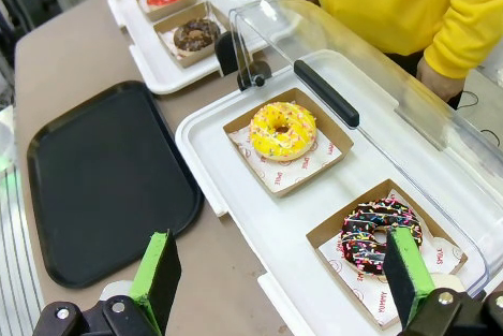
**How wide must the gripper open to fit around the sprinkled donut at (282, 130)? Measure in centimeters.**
9.1 centimeters

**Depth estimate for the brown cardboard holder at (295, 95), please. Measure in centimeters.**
58.9 centimeters

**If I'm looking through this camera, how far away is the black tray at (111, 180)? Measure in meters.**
0.539 meters

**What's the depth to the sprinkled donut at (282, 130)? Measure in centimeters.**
54.1 centimeters

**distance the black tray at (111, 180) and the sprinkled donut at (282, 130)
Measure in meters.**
0.277 meters

